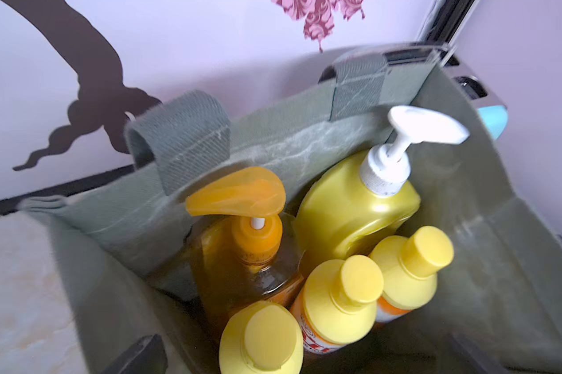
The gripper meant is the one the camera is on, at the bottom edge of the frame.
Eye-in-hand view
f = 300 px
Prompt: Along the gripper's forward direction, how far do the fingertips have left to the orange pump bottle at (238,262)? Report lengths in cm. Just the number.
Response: 10.9

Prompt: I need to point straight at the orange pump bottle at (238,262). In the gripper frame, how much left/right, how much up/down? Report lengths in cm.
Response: left 4.5 and down 5.7

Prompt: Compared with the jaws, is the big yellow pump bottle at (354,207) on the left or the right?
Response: right

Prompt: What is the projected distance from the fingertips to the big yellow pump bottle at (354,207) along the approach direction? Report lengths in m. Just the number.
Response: 0.149

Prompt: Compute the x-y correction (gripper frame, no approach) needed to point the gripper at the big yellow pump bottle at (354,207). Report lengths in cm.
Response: right 4.6 and down 3.7

